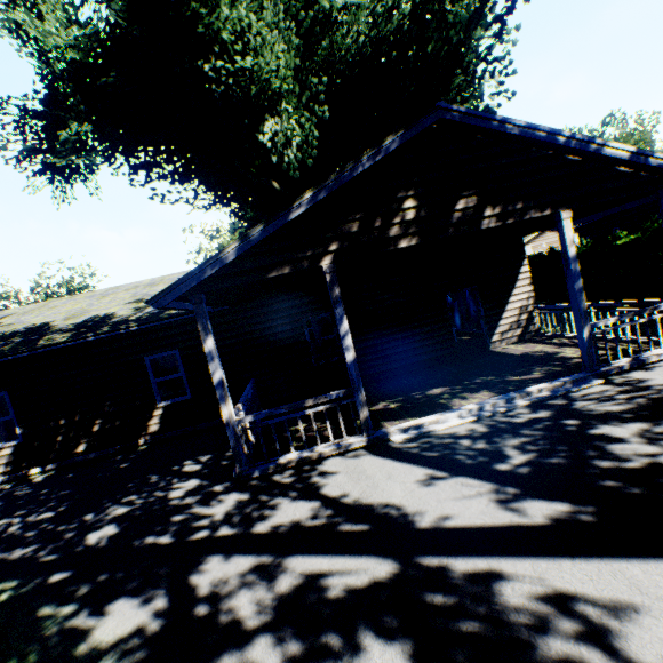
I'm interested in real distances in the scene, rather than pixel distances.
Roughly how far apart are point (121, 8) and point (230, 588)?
22.5 metres

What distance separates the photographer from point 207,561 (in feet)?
15.4

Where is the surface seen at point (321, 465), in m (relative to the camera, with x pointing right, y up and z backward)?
(-0.18, -2.50, -6.76)

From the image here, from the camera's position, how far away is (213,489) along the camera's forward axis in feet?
22.5

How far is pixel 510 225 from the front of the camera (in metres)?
7.83

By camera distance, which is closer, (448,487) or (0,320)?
(448,487)

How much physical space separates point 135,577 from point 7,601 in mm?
1855

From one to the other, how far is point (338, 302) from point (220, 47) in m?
13.8

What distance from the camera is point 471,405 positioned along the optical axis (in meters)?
7.47

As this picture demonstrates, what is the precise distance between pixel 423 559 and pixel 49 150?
24.3 metres

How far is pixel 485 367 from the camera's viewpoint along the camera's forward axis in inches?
411

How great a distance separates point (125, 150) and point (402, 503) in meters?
25.5

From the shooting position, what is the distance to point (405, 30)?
609 inches

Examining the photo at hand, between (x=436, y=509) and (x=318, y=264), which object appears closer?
(x=436, y=509)

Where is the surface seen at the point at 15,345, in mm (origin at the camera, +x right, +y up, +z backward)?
(-8828, -410, -10283)

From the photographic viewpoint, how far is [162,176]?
21.3m

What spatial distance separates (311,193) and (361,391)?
3.73 m

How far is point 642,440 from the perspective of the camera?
503 cm

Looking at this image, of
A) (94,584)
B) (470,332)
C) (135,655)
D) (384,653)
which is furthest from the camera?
(470,332)

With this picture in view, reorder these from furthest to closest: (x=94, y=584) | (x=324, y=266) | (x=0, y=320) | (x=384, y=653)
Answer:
(x=0, y=320) > (x=324, y=266) > (x=94, y=584) > (x=384, y=653)

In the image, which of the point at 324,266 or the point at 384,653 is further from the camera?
the point at 324,266

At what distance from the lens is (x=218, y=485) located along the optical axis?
276 inches

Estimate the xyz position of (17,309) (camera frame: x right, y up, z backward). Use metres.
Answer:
(-12.99, 0.91, -15.27)
